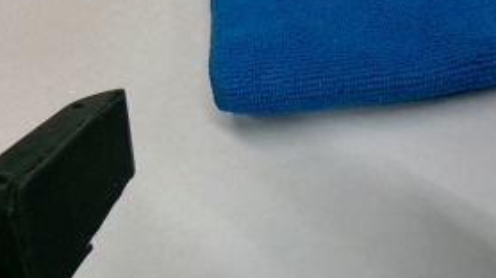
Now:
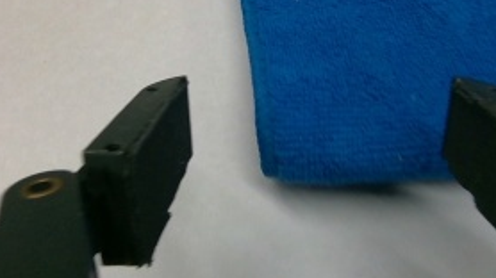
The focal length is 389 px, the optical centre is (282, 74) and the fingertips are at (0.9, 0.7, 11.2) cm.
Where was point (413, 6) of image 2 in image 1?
out of view
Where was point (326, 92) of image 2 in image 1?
[264, 41]
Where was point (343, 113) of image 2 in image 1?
[275, 54]
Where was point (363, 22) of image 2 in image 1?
out of view
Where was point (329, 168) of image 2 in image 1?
[264, 96]
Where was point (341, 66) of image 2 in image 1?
[280, 24]
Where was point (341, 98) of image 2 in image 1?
[275, 44]
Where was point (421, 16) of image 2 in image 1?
out of view
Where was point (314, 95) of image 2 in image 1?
[254, 43]
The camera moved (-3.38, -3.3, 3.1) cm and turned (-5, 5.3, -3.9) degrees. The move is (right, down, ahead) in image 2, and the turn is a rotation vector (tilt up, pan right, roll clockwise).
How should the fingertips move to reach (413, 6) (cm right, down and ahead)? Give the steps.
In image 1: out of view, so can't triangulate
Depth by eye ≈ 15.3 cm
Right of the camera = (x - centre x) × depth / focal length = (413 - 282) × 15.3 / 389 = 5.2 cm
Down from the camera = (y - centre y) × depth / focal length = (6 - 74) × 15.3 / 389 = -2.7 cm
Offset = (right, down, depth) - fingertips = (5.2, -2.7, 15.3) - (0.9, 0.7, 11.2) = (4.3, -3.4, 4.1) cm
Between the fingers? no
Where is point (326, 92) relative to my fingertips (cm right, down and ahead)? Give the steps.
In image 1: (264, 41)
Lens distortion: small
Corrected for the turn = (264, 41) rotated by (5, -5.3, 3.9) degrees = (231, 4)
Disparity in x = 231 - 326 = -95 px
Pixels from centre = 231 - 282 = -51 px
Depth = (focal length × move right - pixels from centre × move ahead) / disparity = (389 × (-3.38) - (-51) × 3.1) / (-95) = (-1314.82 - (-158.1)) / (-95) = -1156.72 / (-95) = 12.2 cm
Right of the camera = (x - centre x) × depth / focal length = (326 - 282) × 12.2 / 389 = 1.4 cm
Down from the camera = (y - centre y) × depth / focal length = (92 - 74) × 12.2 / 389 = 0.6 cm
Offset = (right, down, depth) - fingertips = (1.4, 0.6, 12.2) - (0.9, 0.7, 11.2) = (0.5, -0.1, 1.0) cm
Between the fingers? maybe
